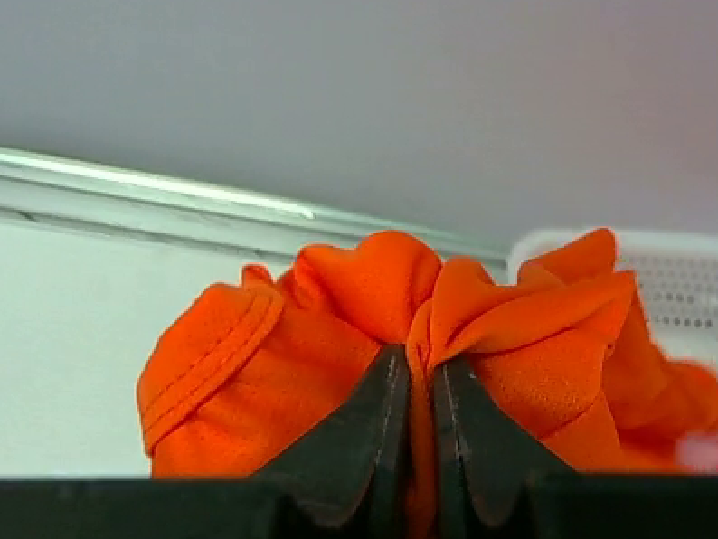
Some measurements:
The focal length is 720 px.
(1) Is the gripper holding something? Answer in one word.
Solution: Yes
(2) i need the depth for pixel [131, 301]
[meters]
Solution: roughly 0.562 m
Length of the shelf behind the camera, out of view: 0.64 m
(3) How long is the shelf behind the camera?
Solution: The shelf behind the camera is 0.64 m long.
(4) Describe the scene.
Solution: A dark two-fingered gripper is pinching a bunched-up piece of bright orange fabric with visible stitching. Behind it are a pale surface, a metallic-looking strip and a plain grey area. A white object with small holes is partly visible on the right.
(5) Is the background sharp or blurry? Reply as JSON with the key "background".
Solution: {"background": "blurry"}
(6) Of the cloth at [536, 337] and pixel [518, 118], which lies nearer to the camera?
Solution: the cloth at [536, 337]
(7) Camera-to-pixel [131, 252] range? [meters]
Solution: roughly 0.581 m
